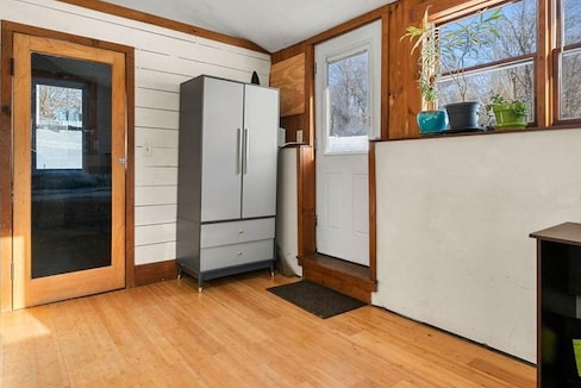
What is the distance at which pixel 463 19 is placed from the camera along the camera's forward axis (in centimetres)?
241

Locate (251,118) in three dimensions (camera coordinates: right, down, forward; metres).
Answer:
(-0.35, -0.70, 3.28)

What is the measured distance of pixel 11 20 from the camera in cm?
258

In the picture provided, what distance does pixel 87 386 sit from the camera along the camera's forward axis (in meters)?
1.81

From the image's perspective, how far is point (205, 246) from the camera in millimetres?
3103

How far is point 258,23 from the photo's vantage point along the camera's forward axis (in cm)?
334

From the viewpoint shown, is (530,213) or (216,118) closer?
(530,213)

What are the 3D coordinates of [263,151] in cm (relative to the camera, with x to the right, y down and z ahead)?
(-25, -40, 338)

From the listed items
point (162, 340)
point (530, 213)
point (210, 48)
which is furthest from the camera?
point (210, 48)

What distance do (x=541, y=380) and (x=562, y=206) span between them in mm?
837

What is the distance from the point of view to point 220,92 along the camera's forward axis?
10.1 feet

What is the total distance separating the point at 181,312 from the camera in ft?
8.84

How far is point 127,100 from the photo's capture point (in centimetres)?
309

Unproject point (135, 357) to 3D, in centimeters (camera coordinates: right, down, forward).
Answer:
(-86, 90, 207)

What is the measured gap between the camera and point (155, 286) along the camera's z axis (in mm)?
3262

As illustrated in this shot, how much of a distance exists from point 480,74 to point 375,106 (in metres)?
0.83

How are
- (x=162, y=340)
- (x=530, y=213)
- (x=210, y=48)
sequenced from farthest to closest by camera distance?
1. (x=210, y=48)
2. (x=162, y=340)
3. (x=530, y=213)

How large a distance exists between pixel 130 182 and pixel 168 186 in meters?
0.34

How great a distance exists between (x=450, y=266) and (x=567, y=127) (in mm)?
1006

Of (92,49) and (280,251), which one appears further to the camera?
(280,251)

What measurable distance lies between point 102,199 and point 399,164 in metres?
2.40

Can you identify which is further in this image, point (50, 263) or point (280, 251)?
point (280, 251)

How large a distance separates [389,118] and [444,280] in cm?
124
